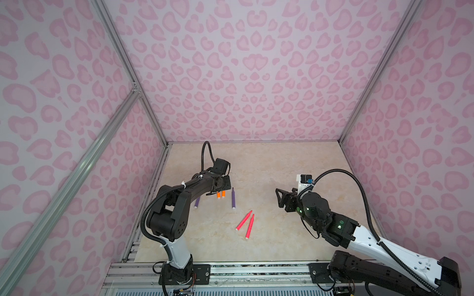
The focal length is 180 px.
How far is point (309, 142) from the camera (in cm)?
123.5
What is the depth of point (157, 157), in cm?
118.7
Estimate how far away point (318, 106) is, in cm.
107.0
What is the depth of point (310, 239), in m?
0.849
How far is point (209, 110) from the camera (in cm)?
108.1
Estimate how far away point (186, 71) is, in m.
0.913
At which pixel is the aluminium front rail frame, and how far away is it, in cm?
(264, 279), 73.9 cm
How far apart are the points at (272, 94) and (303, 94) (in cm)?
16.9
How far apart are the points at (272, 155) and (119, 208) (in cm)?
84.7
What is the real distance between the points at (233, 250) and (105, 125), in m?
0.748
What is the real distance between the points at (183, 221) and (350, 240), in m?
0.463
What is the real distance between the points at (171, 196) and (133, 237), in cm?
55.6
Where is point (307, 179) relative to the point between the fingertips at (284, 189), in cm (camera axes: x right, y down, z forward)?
5.3, -5.3, -11.7
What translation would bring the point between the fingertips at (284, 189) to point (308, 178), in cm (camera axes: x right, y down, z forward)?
5.6, -5.6, -11.6
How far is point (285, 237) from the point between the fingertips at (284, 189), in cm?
25.4
